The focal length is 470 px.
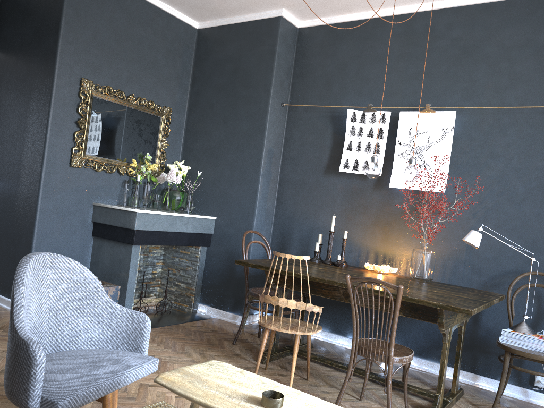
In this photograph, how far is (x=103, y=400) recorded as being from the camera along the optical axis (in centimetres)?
177

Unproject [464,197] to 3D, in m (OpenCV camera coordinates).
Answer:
(1.51, -0.11, 3.70)

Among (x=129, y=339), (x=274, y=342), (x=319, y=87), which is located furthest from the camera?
(x=319, y=87)

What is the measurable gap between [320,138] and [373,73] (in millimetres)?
754

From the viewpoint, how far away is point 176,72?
491 cm

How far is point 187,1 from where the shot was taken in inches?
179

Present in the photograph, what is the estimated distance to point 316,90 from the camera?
4528mm

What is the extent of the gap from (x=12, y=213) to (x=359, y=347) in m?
3.17

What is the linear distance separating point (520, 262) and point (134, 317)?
278 centimetres

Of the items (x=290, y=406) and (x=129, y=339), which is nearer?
(x=290, y=406)

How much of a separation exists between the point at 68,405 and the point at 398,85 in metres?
3.53

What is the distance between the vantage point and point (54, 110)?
3.88 metres

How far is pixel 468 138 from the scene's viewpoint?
12.2 ft

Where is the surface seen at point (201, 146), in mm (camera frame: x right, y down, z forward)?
(-736, -675, 4923)

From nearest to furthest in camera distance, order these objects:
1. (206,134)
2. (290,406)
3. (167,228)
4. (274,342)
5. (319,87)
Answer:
(290,406) → (274,342) → (167,228) → (319,87) → (206,134)

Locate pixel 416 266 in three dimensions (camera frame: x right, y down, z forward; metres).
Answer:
(1.09, 0.42, 3.54)

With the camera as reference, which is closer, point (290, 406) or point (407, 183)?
point (290, 406)

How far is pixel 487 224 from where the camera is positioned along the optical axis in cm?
359

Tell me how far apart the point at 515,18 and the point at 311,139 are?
1.91 meters

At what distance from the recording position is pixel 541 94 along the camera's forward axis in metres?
3.44

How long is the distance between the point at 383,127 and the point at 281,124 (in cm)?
107

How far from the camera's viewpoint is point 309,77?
4584 millimetres

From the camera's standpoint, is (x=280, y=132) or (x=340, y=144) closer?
(x=340, y=144)
